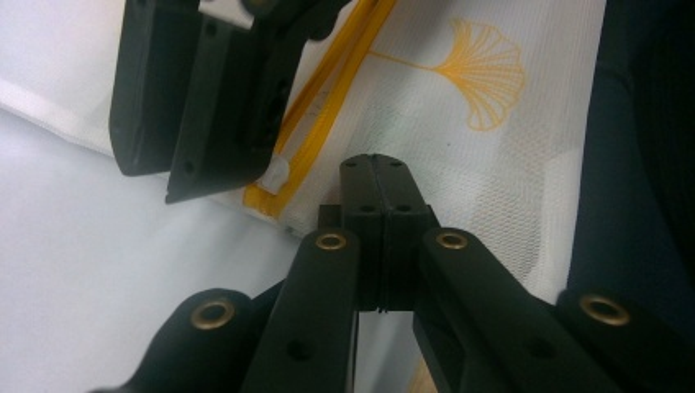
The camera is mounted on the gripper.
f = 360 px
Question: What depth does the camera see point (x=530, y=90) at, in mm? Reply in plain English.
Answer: From the viewpoint of this photo, point (x=530, y=90) is 124 millimeters away.

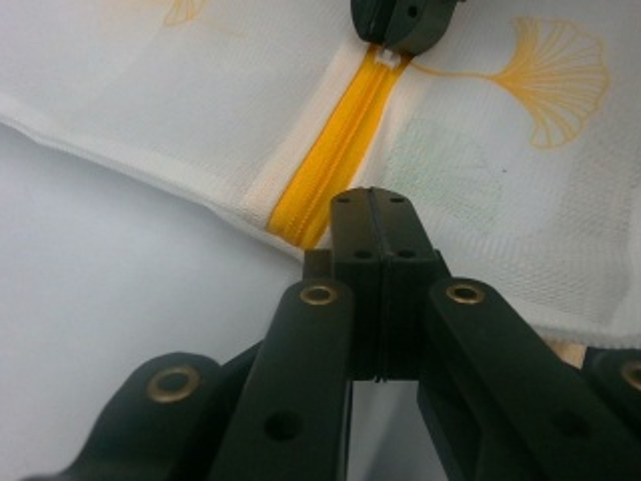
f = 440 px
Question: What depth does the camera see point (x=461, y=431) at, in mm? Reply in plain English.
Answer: From the viewpoint of this photo, point (x=461, y=431) is 61 millimeters away.

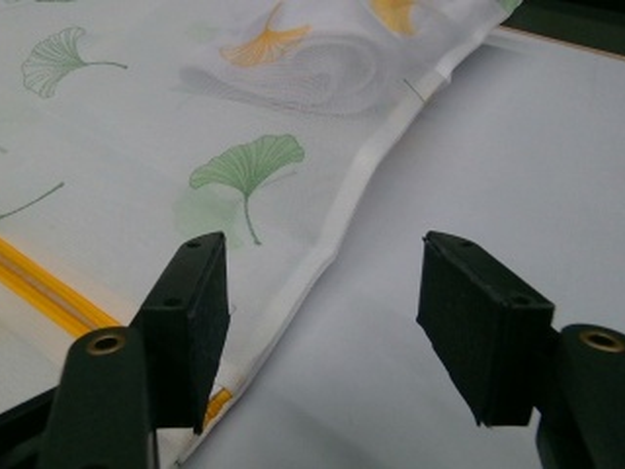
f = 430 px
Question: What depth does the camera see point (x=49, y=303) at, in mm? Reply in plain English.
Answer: From the viewpoint of this photo, point (x=49, y=303) is 154 millimeters away.

